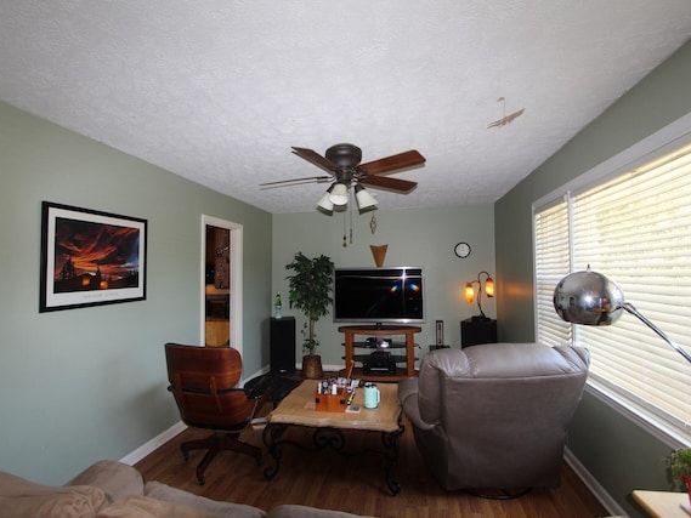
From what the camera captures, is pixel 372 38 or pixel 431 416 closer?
pixel 372 38

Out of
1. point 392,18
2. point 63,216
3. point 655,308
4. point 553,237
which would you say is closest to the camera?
point 392,18

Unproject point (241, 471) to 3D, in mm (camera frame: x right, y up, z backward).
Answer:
(-810, -1646, -2591)

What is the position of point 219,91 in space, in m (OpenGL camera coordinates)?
(-0.67, 0.89, -1.78)

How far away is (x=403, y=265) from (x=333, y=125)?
10.5 ft

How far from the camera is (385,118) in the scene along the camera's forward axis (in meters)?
2.11

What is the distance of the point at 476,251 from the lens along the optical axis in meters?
4.93

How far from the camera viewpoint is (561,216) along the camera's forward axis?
2813 mm

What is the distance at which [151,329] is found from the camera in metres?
2.93

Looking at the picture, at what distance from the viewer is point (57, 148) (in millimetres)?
2167

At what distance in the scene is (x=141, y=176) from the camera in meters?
2.83

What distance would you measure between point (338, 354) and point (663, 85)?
460 cm

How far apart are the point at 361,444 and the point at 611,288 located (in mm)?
2493

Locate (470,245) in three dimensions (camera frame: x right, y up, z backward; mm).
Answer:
(1827, 195, -4939)

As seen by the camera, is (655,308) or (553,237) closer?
(655,308)

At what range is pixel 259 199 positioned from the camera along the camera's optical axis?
441 centimetres

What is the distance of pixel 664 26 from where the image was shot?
4.47ft

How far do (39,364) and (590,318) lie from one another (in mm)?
2915

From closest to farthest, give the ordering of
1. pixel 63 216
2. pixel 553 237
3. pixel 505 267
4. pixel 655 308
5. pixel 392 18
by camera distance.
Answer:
pixel 392 18 → pixel 655 308 → pixel 63 216 → pixel 553 237 → pixel 505 267

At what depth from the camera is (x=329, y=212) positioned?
489 cm

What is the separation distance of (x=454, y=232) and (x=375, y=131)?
308 cm

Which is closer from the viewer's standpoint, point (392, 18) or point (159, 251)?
point (392, 18)

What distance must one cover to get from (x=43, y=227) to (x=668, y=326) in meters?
3.53
